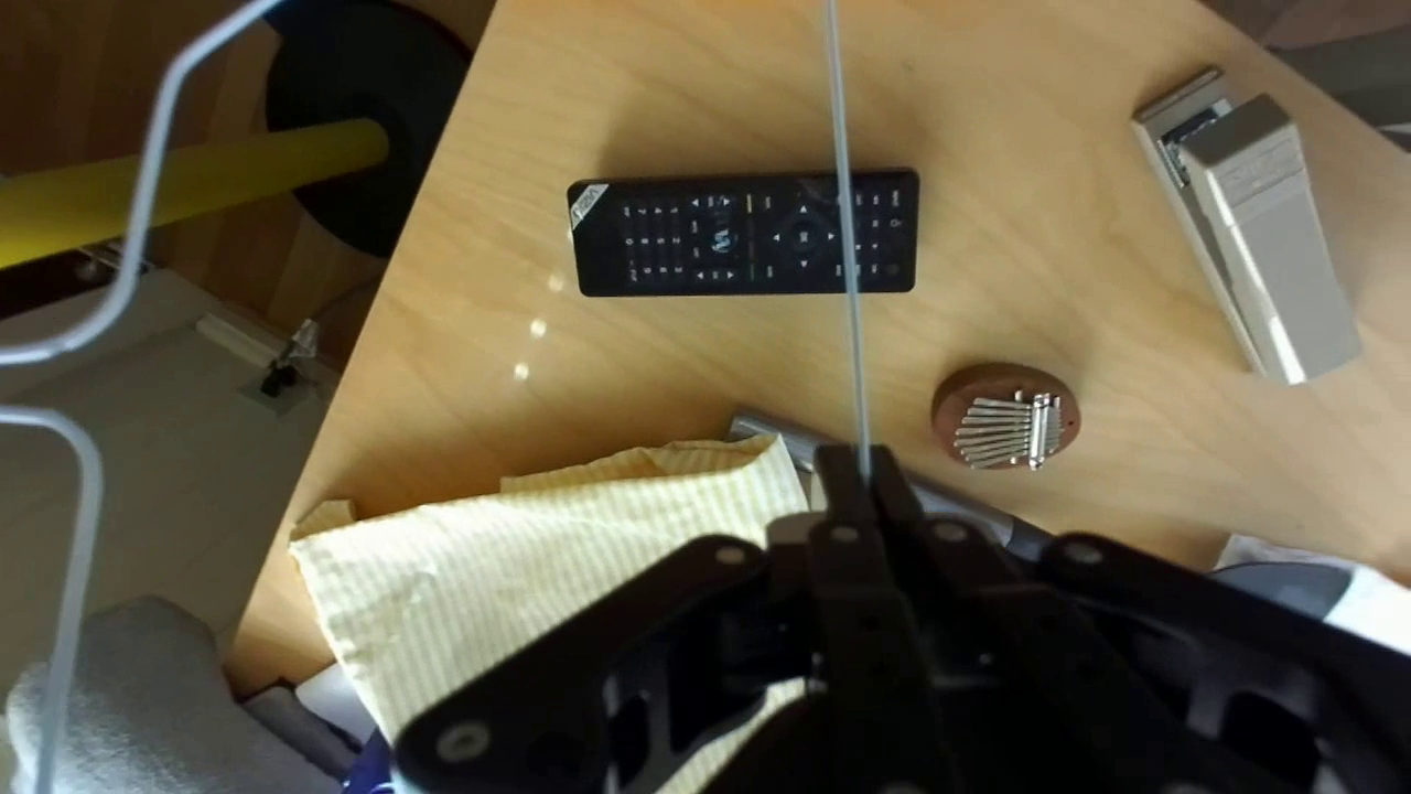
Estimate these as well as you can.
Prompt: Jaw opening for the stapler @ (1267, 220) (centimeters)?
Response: Around 5.6 centimeters across.

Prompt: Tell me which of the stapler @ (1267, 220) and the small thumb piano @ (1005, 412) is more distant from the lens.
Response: It's the small thumb piano.

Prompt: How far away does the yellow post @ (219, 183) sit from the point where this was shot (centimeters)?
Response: 87.0 centimeters, roughly.

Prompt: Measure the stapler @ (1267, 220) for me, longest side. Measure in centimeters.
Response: About 13.7 centimeters.

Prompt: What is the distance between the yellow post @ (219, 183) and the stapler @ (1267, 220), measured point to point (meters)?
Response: Best guess: 0.943 meters.

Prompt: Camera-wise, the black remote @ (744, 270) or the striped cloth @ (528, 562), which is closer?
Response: The nearer one is the black remote.

